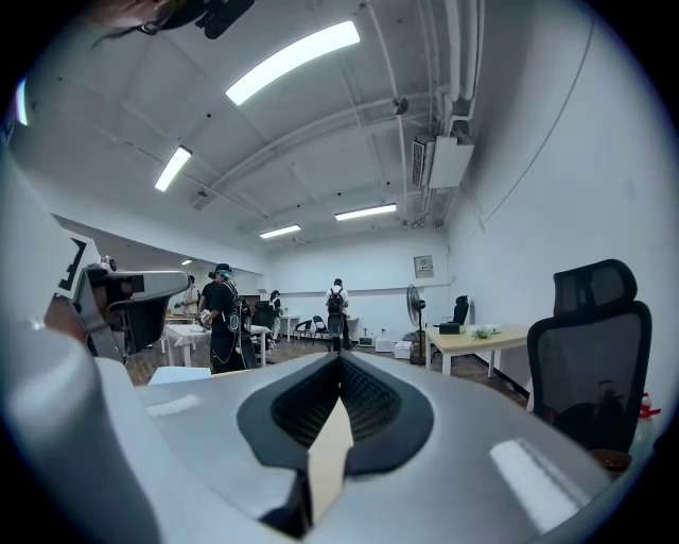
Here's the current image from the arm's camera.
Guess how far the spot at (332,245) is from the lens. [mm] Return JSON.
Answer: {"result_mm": 5049}
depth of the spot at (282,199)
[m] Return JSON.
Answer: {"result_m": 3.523}
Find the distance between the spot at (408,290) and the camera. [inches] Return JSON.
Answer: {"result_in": 122.1}
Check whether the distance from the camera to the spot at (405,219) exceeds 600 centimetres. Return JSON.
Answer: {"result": false}
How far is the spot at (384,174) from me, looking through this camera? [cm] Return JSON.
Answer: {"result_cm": 280.5}
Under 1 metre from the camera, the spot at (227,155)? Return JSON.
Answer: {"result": false}
